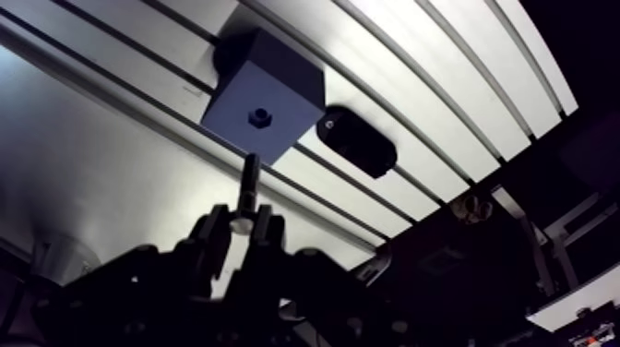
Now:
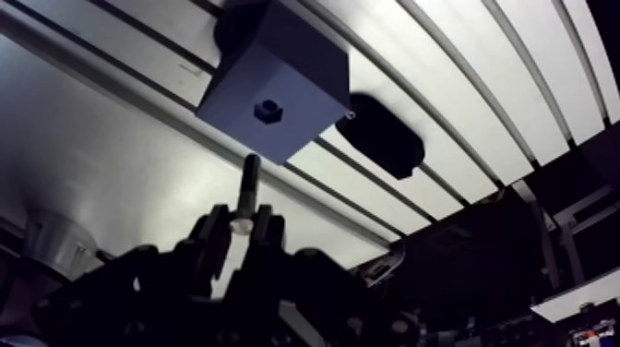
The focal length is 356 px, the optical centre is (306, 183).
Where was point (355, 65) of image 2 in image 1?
[330, 80]
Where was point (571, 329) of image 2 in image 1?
[571, 338]
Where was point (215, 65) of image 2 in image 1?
[214, 86]
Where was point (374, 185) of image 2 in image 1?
[355, 189]
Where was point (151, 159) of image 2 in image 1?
[157, 173]
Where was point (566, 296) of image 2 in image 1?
[561, 302]
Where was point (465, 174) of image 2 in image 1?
[437, 174]
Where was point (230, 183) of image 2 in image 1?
[227, 193]
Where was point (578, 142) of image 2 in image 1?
[538, 135]
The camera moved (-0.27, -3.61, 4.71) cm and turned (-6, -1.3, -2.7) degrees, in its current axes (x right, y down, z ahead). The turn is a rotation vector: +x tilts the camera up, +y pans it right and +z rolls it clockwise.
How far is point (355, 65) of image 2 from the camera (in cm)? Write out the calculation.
Same point in image 1: (330, 80)
Lens distortion: too large to triangulate
Depth by eye ≈ 27.0 cm
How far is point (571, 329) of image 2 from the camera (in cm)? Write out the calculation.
Same point in image 1: (571, 338)
Lens distortion: too large to triangulate
Depth by eye ≈ 151.6 cm
